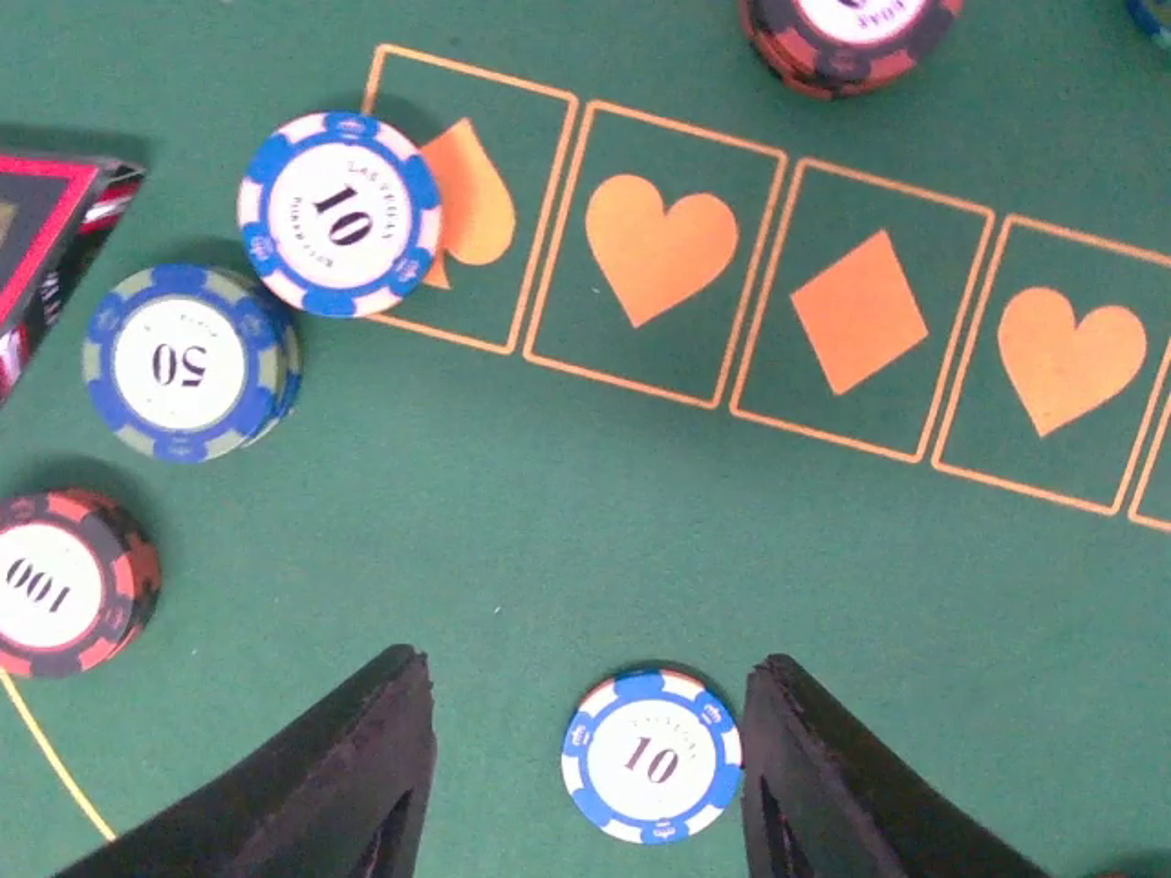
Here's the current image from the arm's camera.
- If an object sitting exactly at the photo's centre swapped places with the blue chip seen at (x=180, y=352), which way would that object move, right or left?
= left
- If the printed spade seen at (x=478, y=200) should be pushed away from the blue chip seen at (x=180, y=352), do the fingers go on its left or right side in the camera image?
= left
